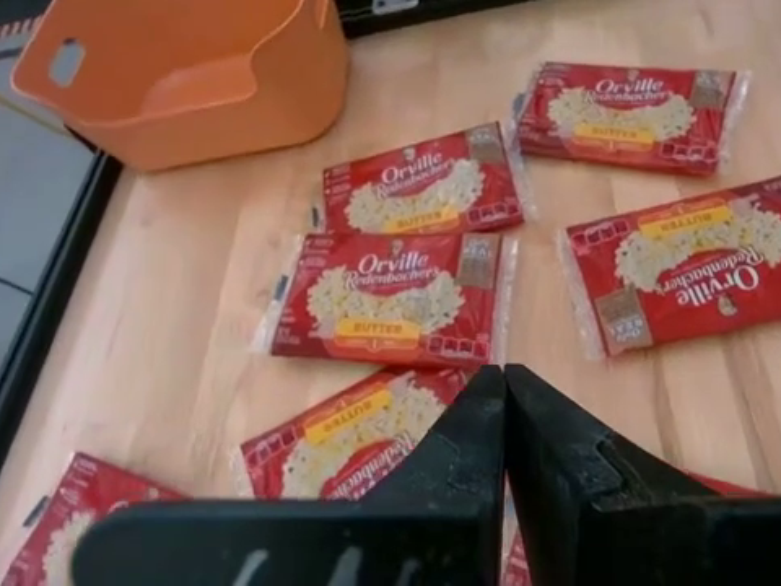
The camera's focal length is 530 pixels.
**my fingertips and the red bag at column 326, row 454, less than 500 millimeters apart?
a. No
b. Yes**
b

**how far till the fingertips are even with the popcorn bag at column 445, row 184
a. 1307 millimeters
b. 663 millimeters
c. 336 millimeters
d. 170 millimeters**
c

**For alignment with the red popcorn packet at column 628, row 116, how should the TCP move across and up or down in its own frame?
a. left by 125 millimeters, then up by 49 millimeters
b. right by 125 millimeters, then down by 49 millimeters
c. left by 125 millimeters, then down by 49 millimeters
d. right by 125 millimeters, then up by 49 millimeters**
d

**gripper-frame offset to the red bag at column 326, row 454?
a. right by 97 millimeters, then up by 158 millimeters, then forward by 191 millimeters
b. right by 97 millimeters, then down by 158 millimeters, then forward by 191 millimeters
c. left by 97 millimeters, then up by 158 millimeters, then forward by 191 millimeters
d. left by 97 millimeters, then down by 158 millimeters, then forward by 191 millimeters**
d

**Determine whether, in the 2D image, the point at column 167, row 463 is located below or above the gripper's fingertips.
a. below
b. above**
a

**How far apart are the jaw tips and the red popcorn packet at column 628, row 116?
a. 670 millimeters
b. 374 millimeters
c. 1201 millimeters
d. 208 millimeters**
b

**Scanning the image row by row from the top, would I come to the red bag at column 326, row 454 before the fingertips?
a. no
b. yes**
a

